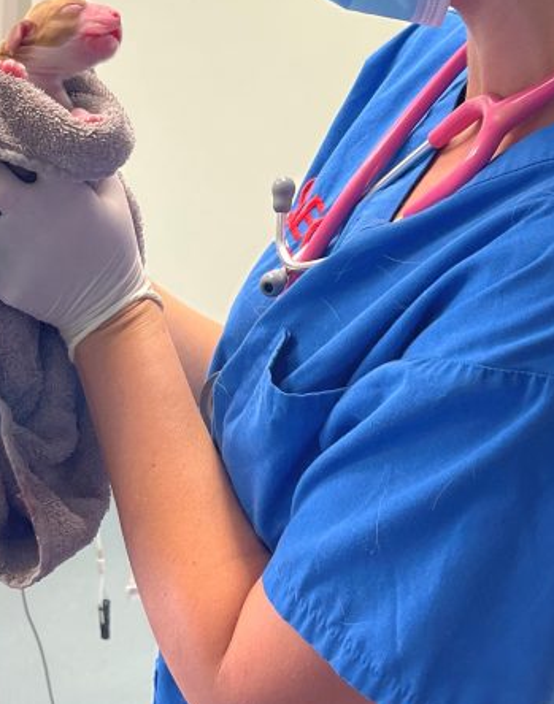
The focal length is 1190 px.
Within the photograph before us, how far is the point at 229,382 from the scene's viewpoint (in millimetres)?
870

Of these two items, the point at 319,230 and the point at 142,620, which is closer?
the point at 319,230

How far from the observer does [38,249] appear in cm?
79

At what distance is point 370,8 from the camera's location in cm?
77

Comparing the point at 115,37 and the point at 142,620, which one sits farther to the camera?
the point at 142,620

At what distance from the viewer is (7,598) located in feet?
8.74

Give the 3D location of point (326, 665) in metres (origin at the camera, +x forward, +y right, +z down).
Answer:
(0.68, 0.03, 0.17)

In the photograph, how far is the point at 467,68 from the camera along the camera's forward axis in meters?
0.84

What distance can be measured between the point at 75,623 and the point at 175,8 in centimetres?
152

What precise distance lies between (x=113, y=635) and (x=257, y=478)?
1.86 meters

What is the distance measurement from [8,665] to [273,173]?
4.87ft

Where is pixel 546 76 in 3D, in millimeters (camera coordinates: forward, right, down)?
(730, 165, -170)

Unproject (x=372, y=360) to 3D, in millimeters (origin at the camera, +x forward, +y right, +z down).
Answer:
(723, 57, 4)

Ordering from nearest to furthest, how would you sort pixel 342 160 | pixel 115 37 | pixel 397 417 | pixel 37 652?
pixel 397 417, pixel 115 37, pixel 342 160, pixel 37 652

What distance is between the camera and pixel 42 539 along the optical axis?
0.84 meters

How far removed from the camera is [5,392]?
0.84 meters

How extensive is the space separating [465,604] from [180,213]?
2556 millimetres

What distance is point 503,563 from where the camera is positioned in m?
0.62

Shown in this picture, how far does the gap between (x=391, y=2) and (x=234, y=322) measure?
27cm

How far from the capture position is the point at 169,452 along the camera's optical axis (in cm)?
80

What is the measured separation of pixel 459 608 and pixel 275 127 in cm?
267

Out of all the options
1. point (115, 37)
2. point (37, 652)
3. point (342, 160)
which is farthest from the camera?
point (37, 652)

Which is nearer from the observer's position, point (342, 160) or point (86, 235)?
point (86, 235)
